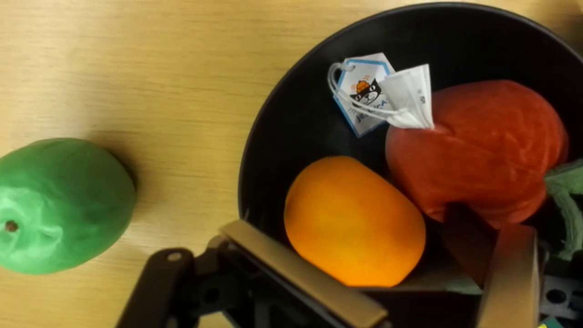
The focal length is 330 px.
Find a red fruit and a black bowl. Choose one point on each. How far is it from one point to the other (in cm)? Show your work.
Red fruit: pixel (478, 151), depth ≈ 14.5 cm
Black bowl: pixel (300, 118), depth ≈ 19.2 cm
Difference across the image ≈ 7.9 cm
Depth difference = 19.2 − 14.5 = 4.7 cm
Straight-line distance = √(difference across the image² + depth difference²) = √(7.9² + 4.7²) = 9.2 cm
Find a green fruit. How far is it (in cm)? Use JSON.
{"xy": [68, 205], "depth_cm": 17.3}
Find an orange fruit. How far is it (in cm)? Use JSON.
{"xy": [355, 222], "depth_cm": 15.3}
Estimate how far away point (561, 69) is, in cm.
14.2
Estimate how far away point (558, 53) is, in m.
0.135
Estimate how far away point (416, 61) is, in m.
0.183
